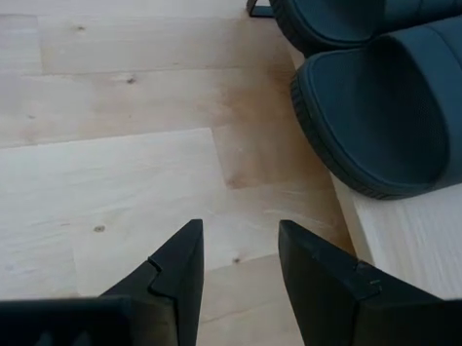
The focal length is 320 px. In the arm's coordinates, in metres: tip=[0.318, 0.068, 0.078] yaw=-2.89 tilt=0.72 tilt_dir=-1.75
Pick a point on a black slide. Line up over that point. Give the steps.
Black slide: pixel (408, 102)
Spot straight below the gripper: (179, 249)
Gap right in the image ≈ 0.105 m
Gap up in the image ≈ 0.074 m
Image right, in the arm's axes = (cos(yaw), sin(yaw)) = (cos(-2.89), sin(-2.89)) = (-0.969, -0.249)
Image up, in the arm's axes = (-sin(yaw), cos(yaw)) = (0.249, -0.969)
Move = gap right * image right + gap up * image up = 0.105 * (-0.969, -0.249) + 0.074 * (0.249, -0.969) = (-0.083, -0.098) m
Target = tip + move = (0.318, 0.068) + (-0.083, -0.098) = (0.235, -0.030) m
Distance to move = sqrt((-0.083)^2 + (-0.098)^2) = 0.128 m
Lined up to begin with (within 0.02 m)? 0.128 >= 0.02, so no
